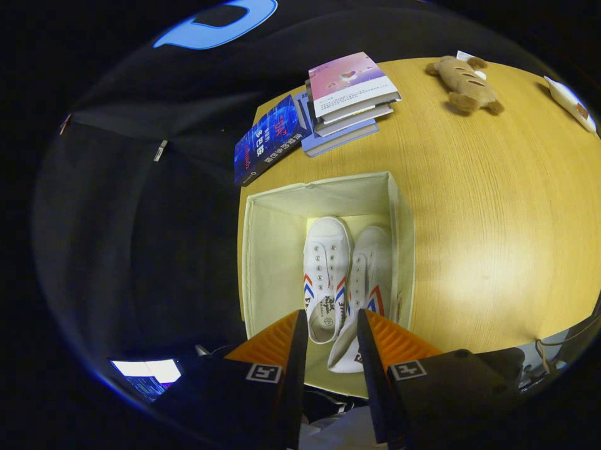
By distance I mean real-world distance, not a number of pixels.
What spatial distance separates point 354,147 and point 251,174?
20.5 cm

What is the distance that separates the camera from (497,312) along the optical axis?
122 millimetres

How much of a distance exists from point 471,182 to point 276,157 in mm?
303

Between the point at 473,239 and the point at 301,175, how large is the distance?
0.27 metres

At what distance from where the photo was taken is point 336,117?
230 mm

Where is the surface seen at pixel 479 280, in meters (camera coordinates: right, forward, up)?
(0.185, 0.148, -0.067)

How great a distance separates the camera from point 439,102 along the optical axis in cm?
18.8

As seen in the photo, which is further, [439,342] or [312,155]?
[312,155]

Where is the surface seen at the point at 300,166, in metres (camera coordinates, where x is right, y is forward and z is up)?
(-0.002, 0.327, 0.111)

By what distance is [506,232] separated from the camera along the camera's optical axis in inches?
5.21

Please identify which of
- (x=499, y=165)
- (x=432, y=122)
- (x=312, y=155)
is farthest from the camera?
(x=312, y=155)

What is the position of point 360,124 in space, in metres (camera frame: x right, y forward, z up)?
(0.076, 0.240, 0.160)

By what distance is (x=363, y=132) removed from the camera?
0.837ft

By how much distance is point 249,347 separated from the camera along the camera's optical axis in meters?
0.09

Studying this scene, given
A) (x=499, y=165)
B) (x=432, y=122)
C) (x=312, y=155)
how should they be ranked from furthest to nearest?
1. (x=312, y=155)
2. (x=432, y=122)
3. (x=499, y=165)

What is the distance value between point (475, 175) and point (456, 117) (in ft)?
0.33

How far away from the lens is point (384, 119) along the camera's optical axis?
9.63 inches

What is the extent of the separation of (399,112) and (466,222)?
201mm

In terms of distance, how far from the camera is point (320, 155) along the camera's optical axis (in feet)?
1.00

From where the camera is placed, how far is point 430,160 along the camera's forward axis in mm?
198

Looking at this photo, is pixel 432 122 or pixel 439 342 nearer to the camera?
pixel 439 342

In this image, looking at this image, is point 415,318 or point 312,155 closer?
point 415,318

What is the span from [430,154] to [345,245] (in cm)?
16.8
